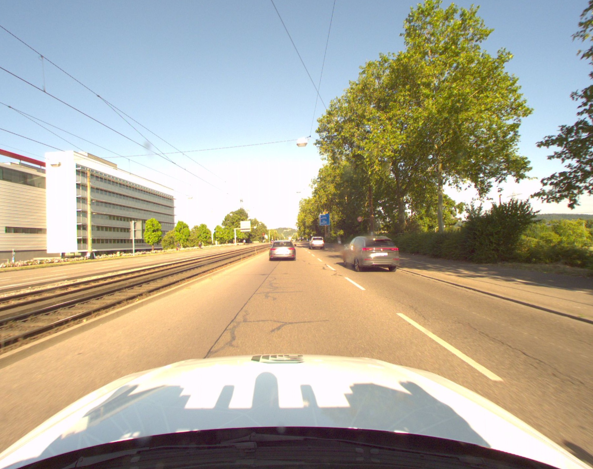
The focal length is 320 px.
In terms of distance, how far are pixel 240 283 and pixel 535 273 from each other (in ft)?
35.9

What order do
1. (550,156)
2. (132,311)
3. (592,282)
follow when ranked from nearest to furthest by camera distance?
(132,311) < (592,282) < (550,156)

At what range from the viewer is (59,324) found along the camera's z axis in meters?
6.41

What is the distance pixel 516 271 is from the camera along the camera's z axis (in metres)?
13.3

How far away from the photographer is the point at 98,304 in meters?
8.87

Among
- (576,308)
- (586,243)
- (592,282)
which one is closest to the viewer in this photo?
(576,308)

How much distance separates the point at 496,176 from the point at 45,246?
91630mm

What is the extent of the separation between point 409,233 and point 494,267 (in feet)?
50.7

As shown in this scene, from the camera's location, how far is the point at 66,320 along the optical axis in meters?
6.63

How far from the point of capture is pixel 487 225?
16854 mm

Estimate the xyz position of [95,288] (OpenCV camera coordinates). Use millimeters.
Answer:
(-8123, 2126, 12117)

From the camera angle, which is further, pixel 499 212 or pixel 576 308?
pixel 499 212

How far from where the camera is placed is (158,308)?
6.67 m

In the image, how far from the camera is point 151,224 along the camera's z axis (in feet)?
201

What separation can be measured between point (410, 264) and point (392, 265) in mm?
4943

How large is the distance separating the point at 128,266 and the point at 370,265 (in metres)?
18.8

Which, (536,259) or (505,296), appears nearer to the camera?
(505,296)

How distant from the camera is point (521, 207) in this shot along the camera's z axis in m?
15.7

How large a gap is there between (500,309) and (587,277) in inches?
239

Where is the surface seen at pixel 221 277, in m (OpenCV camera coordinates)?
(-3.01, 1.70, 12.29)

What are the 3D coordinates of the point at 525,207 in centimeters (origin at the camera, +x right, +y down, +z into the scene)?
(1056, -124, 1557)

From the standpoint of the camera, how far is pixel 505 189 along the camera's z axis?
65.4 ft
